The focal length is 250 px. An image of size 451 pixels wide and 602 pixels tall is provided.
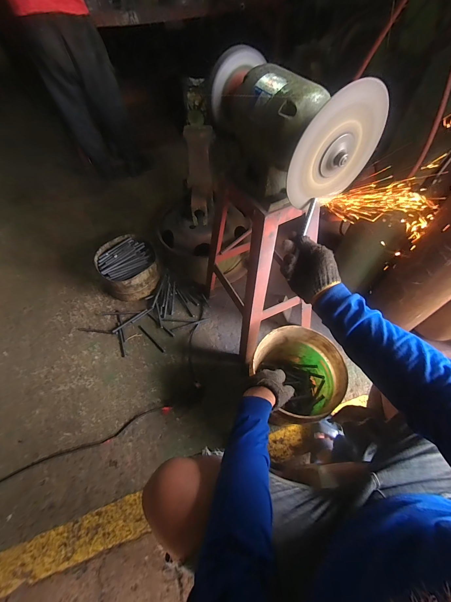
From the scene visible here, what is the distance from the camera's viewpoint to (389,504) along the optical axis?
0.406 metres

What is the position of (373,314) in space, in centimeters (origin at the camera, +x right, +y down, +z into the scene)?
(25.2, 2.4, 42.8)

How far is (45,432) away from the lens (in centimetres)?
97.6

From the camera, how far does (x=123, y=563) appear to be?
775mm

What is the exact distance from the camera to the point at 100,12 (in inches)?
57.89

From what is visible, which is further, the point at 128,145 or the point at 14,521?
the point at 128,145

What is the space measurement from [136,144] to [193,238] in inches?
46.37

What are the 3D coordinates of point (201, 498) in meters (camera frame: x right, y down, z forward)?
(-0.039, 0.325, 0.413)

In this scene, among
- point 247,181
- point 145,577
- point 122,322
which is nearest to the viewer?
point 247,181

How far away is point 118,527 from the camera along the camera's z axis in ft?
2.657

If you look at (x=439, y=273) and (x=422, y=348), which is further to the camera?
(x=439, y=273)

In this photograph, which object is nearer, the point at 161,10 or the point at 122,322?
the point at 122,322

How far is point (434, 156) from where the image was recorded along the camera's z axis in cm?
66.5

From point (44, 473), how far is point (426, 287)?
1502 millimetres

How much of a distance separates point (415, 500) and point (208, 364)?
0.790m

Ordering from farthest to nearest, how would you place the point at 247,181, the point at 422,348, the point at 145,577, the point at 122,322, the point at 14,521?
1. the point at 122,322
2. the point at 14,521
3. the point at 145,577
4. the point at 247,181
5. the point at 422,348

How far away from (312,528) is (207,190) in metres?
1.123

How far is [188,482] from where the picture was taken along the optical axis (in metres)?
0.427

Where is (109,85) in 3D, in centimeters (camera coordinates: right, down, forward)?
(-73.4, -135.7, 158.6)

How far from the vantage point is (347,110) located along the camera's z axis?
0.412 meters

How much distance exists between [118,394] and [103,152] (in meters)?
1.665

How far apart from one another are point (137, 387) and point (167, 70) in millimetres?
2362

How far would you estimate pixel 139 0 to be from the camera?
1.600m
